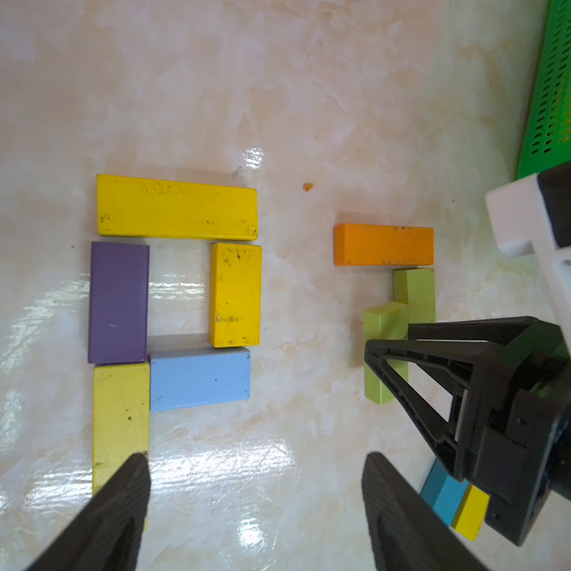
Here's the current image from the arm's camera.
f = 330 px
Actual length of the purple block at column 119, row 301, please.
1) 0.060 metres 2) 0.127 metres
1)
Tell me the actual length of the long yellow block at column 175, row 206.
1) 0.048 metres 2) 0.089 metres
2)
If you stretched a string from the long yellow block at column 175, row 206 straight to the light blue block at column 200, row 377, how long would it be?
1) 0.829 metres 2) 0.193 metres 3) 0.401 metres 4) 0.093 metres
4)
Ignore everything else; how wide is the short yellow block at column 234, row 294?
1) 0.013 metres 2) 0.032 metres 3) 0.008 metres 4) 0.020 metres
2)
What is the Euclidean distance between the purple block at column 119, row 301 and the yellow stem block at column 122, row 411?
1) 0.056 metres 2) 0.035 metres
1)
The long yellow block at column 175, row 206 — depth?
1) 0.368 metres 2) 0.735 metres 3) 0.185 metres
3)
